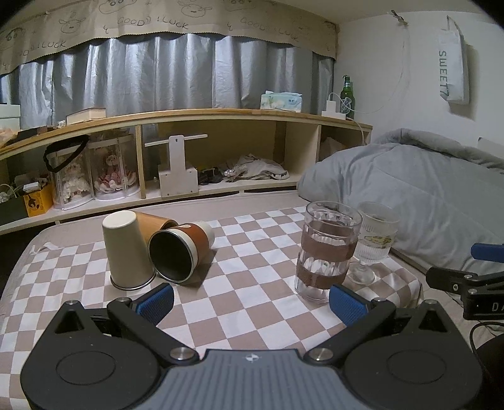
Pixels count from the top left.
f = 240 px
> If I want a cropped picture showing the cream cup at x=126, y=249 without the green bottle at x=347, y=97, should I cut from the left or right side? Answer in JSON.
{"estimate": "right"}
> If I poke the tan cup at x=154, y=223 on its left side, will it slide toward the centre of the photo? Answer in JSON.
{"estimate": "yes"}
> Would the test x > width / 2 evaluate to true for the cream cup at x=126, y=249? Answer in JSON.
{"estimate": "no"}
